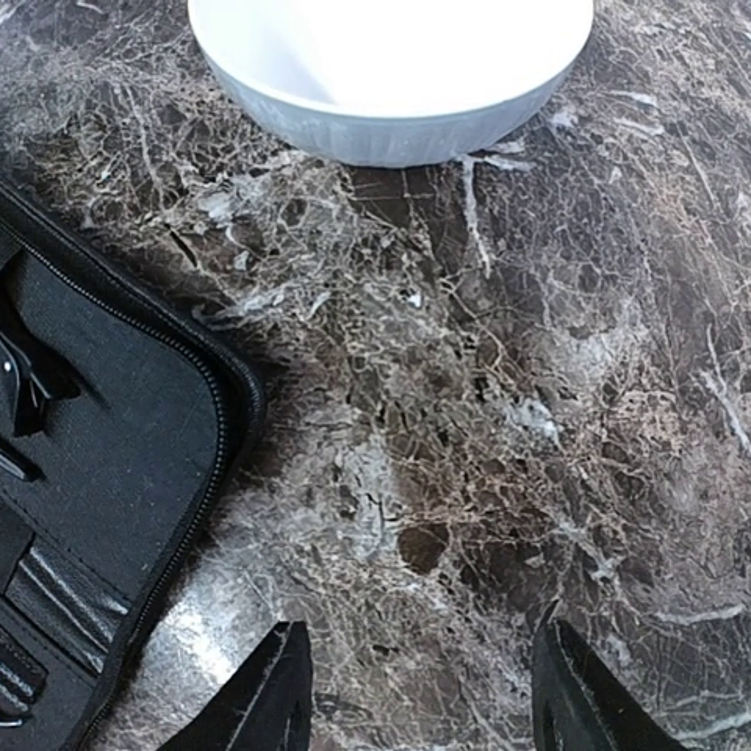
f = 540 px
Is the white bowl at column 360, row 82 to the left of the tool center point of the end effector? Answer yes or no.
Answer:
yes
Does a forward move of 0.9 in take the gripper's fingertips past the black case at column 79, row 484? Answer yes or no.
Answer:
no
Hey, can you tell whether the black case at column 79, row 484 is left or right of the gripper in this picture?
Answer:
left
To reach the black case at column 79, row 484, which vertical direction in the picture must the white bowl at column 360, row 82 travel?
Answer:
down
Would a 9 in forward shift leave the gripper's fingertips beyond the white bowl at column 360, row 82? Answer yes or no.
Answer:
yes
